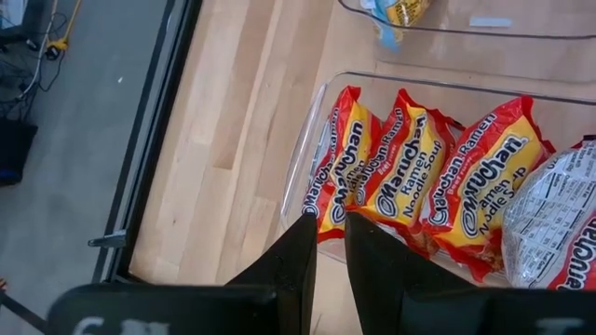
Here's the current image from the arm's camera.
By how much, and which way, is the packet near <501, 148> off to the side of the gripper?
Right: 5.4 in.

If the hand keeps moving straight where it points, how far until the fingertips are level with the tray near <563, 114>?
About 7.3 in.

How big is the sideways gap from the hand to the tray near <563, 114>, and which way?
Right: 9.3 in.

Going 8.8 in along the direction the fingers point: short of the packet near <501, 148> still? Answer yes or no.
No.

